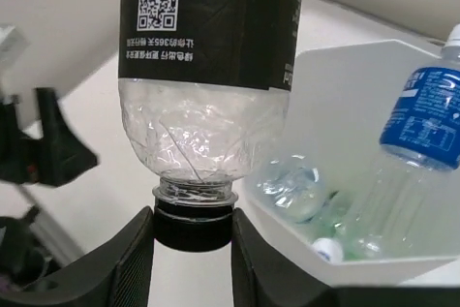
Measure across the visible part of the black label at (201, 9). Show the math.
Actual span ≈ 5.5 cm
Edge pixels: (121, 5), (298, 14)
Apparent span = √((298 - 121)² + (14 - 5)²) = 177 px
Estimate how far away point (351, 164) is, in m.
0.472
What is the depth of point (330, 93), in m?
0.386
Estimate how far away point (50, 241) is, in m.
0.628
